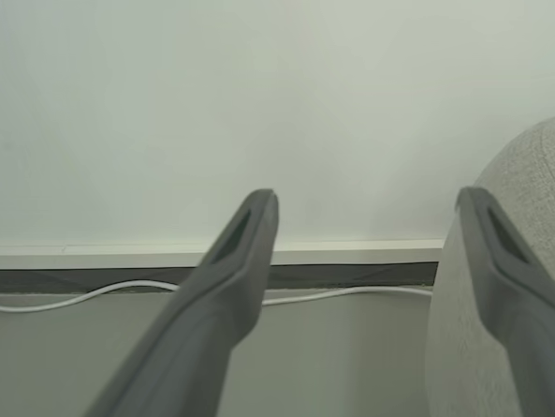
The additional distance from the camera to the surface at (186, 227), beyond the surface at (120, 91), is one hundred millimetres.
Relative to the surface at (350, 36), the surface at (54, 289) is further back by two hundred twenty-one millimetres.
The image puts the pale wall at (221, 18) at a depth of three hundred sixty-five millimetres.
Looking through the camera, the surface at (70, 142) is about four hundred sixty-one millimetres away.
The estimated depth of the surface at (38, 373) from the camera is five hundred nine millimetres.
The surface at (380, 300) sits five hundred ten millimetres from the camera.
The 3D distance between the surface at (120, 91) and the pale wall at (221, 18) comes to one hundred seventeen millimetres.
